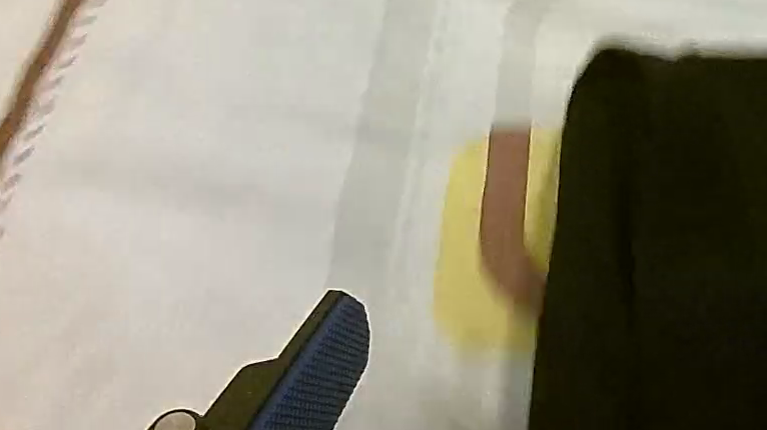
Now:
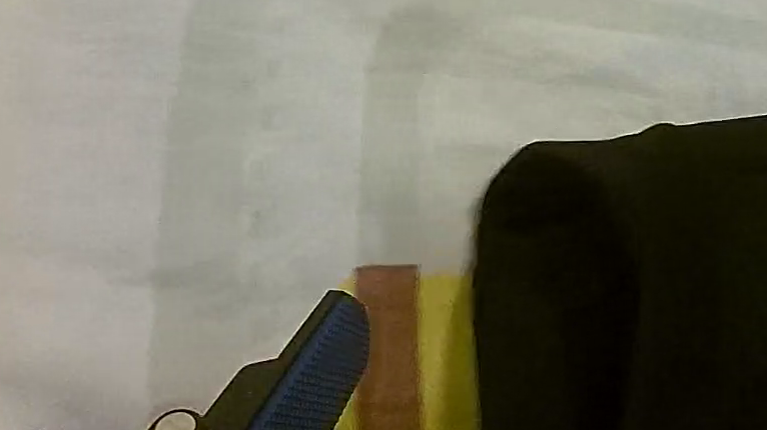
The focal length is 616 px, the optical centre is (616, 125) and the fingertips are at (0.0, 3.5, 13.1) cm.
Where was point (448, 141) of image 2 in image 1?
[553, 61]
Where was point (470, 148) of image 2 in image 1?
[567, 65]
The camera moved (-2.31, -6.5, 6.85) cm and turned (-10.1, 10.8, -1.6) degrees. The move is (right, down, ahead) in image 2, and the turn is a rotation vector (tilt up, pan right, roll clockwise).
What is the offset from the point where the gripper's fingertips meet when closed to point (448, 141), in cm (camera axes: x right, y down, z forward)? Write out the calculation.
Match in image 1: (553, 61)
Lens distortion: small
Without the rotation = (553, 61) rotated by (10.1, -10.8, 1.6) degrees = (431, -61)
Parallax in y = -61 - 141 = -202 px
Pixels from centre = -61 - 125 = -186 px
Depth = (focal length * move down - pixels from centre * move ahead) / parallax = (616 * (-6.5) - (-186) * 6.85) / (-202) = (-4004 - (-1274.1)) / (-202) = -2729.9 / (-202) = 13.5 cm
Right of the camera = (x - centre x) * depth / focal length = (448 - 616) * 13.5 / 616 = -3.7 cm
Down from the camera = (y - centre y) * depth / focal length = (141 - 125) * 13.5 / 616 = 0.4 cm
Offset = (right, down, depth) - fingertips = (-3.7, 0.4, 13.5) - (0.0, 3.5, 13.1) = (-3.7, -3.1, 0.4) cm
Would the fingertips close on that exact spot? no
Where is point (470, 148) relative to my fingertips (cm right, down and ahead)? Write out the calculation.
Match in image 1: (567, 65)
Lens distortion: small
Without the rotation = (567, 65) rotated by (10.1, -10.8, 1.6) degrees = (446, -55)
Parallax in y = -55 - 148 = -203 px
Pixels from centre = -55 - 125 = -180 px
Depth = (focal length * move down - pixels from centre * move ahead) / parallax = (616 * (-6.5) - (-180) * 6.85) / (-203) = (-4004 - (-1233)) / (-203) = -2771 / (-203) = 13.7 cm
Right of the camera = (x - centre x) * depth / focal length = (470 - 616) * 13.7 / 616 = -3.2 cm
Down from the camera = (y - centre y) * depth / focal length = (148 - 125) * 13.7 / 616 = 0.5 cm
Offset = (right, down, depth) - fingertips = (-3.2, 0.5, 13.7) - (0.0, 3.5, 13.1) = (-3.2, -3.0, 0.6) cm
Would the fingertips close on that exact spot? no
